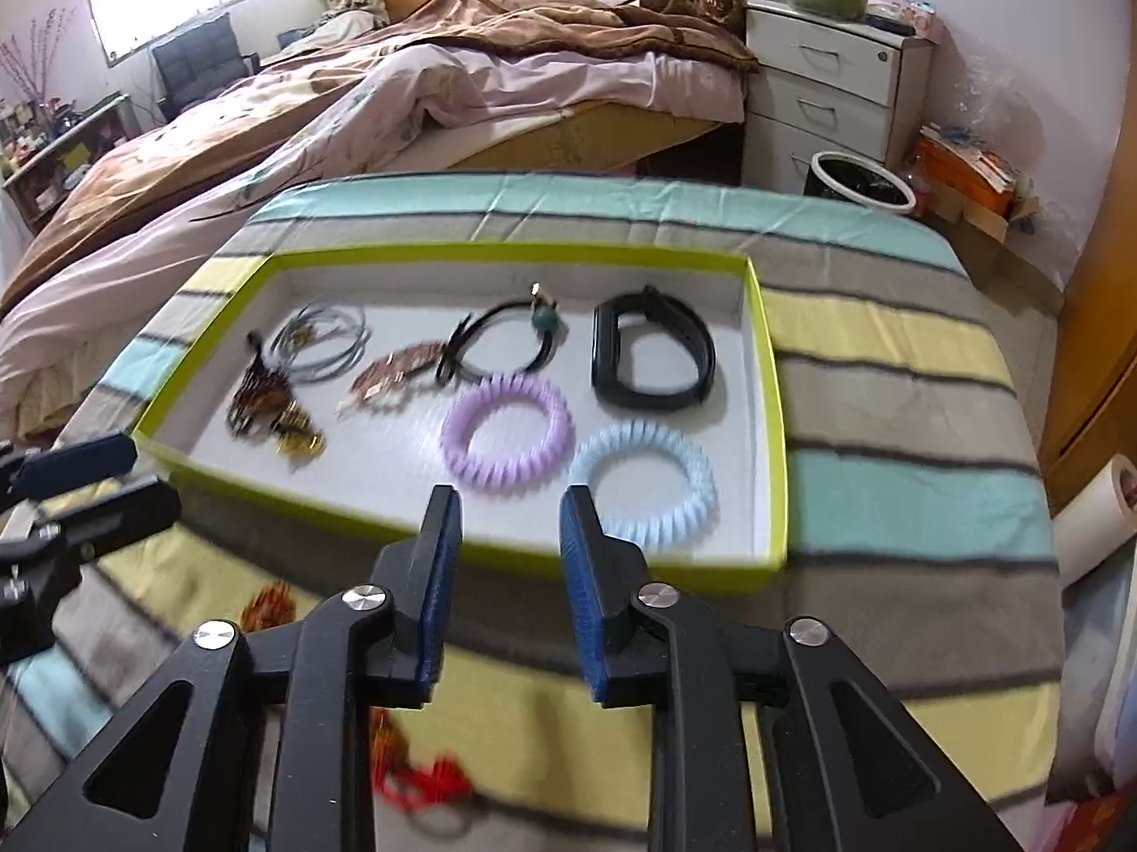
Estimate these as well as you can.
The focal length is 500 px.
Operator: If this photo were cropped to just its right half, would most of the tray at <372, 482> survive the crop?
Robot: no
Operator: Leave the leftmost of the two items and take the other. Which one gets taken, the purple coil or the black wristband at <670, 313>?
Robot: the black wristband
Operator: Which side of the purple coil needs a block so the black wristband can't slide sideways into it, left or right, from the camera's view?
Robot: right
